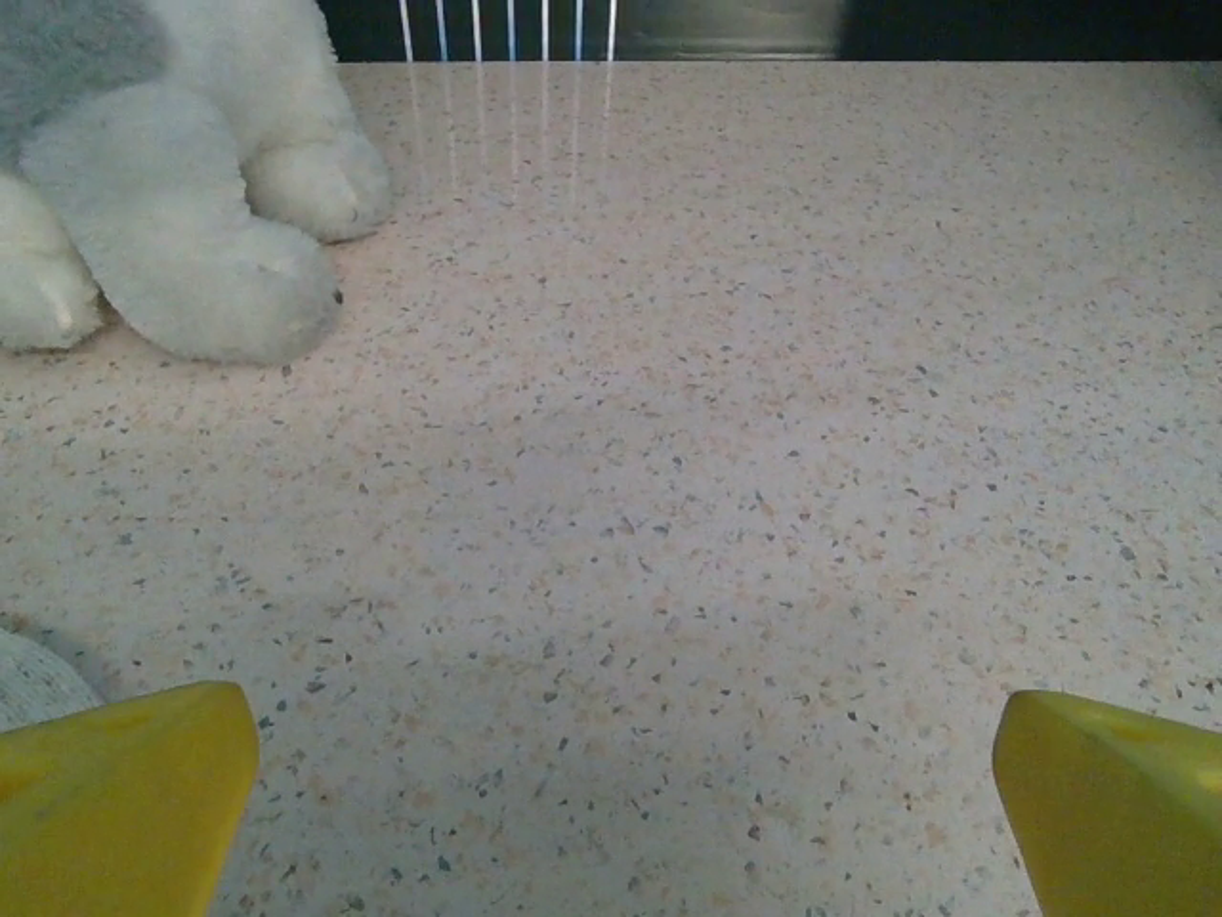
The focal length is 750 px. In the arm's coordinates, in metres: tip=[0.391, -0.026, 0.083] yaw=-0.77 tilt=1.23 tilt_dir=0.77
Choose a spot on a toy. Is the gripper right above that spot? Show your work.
Toy: at (172, 211)
Spot straight below the gripper: (591, 884)
Offset right in the picture ≈ -0.124 m
Offset up in the picture ≈ 0.149 m
Picture right, in the arm's axes = (cos(yaw), sin(yaw)) = (cos(-0.77), sin(-0.77)) = (0.718, -0.696)
Picture up, in the arm's axes = (-sin(yaw), cos(yaw)) = (0.696, 0.718)
Move = offset right × picture right + offset up × picture up = -0.124 × (0.718, -0.696) + 0.149 × (0.696, 0.718) = (0.015, 0.193) m
Goal = tip + move = (0.391, -0.026) + (0.015, 0.193) = (0.406, 0.167) m
Length of the move = √(0.015² + 0.193²) = 0.194 m
Lined up (within 0.02 m)? 0.194 ≥ 0.02, so no
